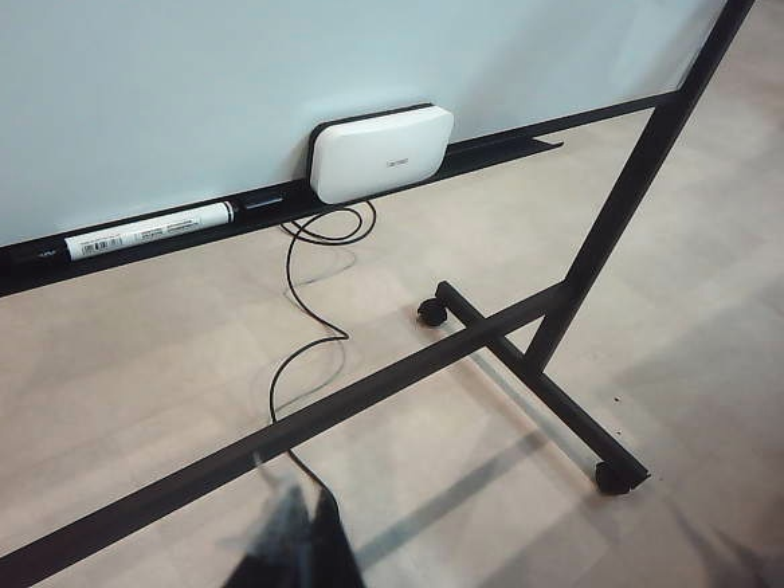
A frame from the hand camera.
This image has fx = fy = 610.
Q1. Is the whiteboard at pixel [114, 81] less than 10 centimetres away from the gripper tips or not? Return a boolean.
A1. false

